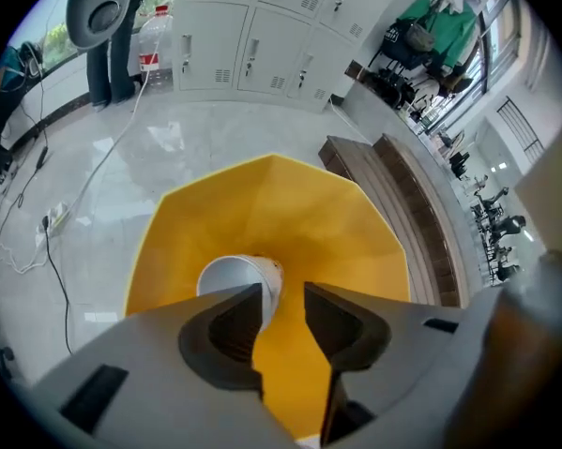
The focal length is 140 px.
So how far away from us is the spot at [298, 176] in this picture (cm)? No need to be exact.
The camera is separated from the spot at [298, 176] by 13 centimetres.
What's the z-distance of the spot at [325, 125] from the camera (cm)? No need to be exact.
The distance from the camera to the spot at [325, 125] is 78 centimetres.
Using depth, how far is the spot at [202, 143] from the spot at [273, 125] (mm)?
The Euclidean distance from the spot at [202, 143] to the spot at [273, 125] measures 361 millimetres.
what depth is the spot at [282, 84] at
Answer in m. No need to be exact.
The depth of the spot at [282, 84] is 0.58 metres.
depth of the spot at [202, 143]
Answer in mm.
From the lens, the spot at [202, 143] is about 441 millimetres away.
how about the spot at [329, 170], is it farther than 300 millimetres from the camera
yes
